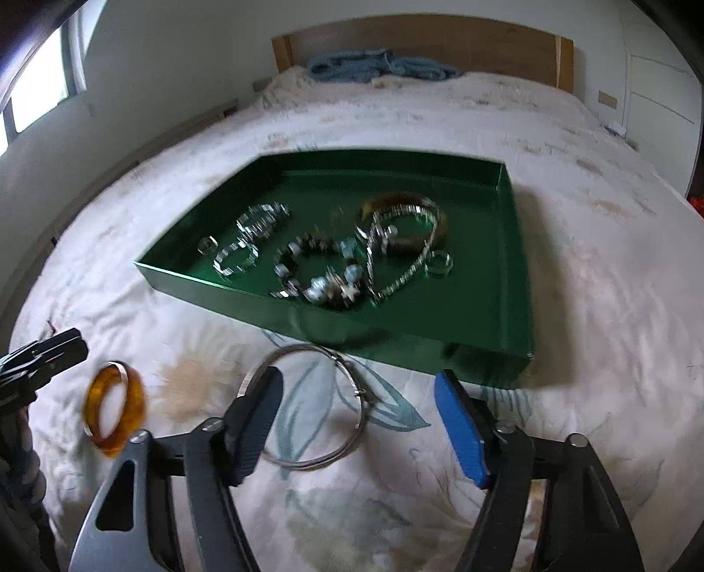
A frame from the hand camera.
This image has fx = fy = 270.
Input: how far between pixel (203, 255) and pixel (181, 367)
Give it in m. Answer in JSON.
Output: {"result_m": 0.120}
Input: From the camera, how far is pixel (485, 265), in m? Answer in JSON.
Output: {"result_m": 0.175}
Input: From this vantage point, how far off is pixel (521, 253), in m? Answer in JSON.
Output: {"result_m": 0.141}
